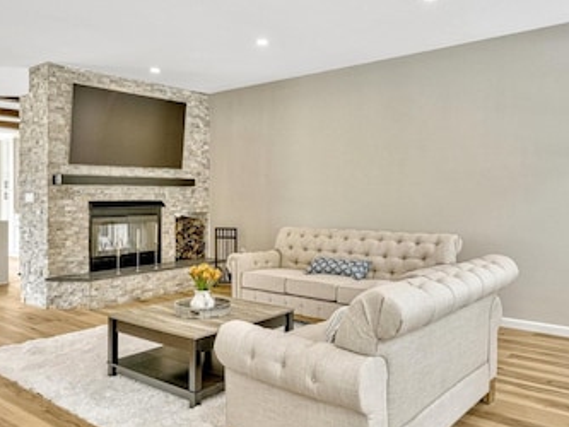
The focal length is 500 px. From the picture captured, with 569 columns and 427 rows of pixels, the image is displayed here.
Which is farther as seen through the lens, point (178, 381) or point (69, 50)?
point (69, 50)

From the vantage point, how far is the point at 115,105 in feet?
20.3

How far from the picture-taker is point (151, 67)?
587 cm

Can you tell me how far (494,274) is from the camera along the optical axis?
9.20ft

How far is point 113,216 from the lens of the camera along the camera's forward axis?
6.38 meters

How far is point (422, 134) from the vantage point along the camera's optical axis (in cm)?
516

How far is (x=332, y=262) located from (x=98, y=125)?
10.8 ft

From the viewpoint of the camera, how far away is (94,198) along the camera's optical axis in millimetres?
6132

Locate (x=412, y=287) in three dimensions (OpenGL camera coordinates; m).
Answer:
(0.55, -0.32, -2.14)

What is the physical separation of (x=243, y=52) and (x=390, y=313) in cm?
399

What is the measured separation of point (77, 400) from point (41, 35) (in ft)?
11.0

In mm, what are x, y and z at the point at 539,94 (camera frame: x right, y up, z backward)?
(2319, 1085, -4429)

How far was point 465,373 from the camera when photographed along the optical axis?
2.70 meters

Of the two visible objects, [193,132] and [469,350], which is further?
[193,132]

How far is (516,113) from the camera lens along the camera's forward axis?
4.55 metres

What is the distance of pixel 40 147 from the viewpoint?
572 centimetres

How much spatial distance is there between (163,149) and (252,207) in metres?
1.44

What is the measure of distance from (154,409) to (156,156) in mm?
4310

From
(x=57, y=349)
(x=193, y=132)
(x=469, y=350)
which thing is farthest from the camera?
(x=193, y=132)

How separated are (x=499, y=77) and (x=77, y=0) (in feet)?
12.3

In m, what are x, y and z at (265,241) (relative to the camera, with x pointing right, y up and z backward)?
(-0.25, -0.37, -6.74)

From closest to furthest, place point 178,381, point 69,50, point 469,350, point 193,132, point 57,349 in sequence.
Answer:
point 469,350 → point 178,381 → point 57,349 → point 69,50 → point 193,132

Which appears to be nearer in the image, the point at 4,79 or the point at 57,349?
the point at 57,349
